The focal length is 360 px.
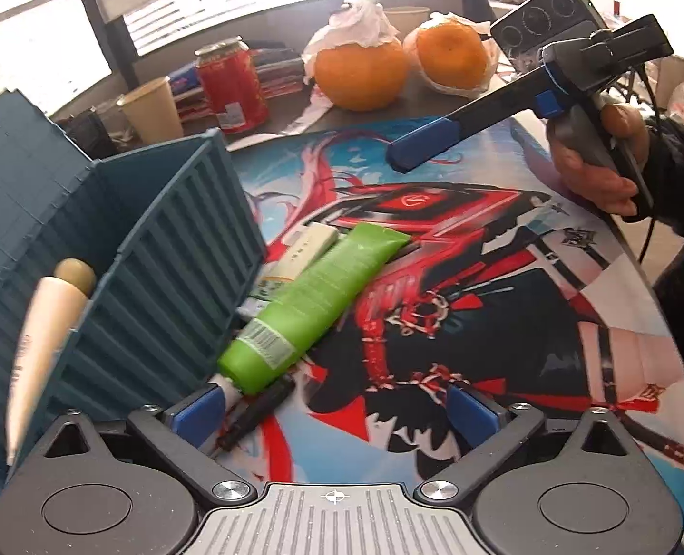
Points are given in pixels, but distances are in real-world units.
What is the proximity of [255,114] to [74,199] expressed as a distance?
0.258 metres

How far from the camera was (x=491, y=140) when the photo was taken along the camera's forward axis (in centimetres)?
29.9

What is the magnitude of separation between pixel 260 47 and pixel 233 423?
1.846ft

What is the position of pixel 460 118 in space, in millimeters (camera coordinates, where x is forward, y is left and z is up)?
(197, -75, 101)

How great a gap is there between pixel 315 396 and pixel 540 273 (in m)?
0.149

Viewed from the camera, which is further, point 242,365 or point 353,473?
point 242,365

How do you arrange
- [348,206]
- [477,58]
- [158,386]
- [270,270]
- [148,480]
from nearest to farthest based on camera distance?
[148,480], [158,386], [270,270], [348,206], [477,58]

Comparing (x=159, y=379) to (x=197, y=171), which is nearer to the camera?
(x=159, y=379)

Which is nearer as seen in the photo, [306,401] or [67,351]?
[67,351]

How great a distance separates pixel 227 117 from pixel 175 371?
33.1cm

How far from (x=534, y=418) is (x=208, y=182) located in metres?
0.173

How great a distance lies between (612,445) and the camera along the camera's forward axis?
6.3 centimetres

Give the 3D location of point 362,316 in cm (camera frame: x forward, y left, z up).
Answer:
(19.3, -1.1, -2.1)

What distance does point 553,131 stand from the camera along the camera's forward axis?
0.188 m

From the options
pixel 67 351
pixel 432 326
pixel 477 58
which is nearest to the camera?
pixel 67 351

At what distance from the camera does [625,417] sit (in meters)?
0.123

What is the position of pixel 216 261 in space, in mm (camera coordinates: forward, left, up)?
(179, 66, 9)

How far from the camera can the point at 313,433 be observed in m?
0.153

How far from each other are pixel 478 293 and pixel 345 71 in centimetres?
26.5

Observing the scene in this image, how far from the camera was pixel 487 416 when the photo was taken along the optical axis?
10.1 centimetres

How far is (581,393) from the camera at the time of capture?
139 mm

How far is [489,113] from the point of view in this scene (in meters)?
0.194

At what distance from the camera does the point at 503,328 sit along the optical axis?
6.79 inches
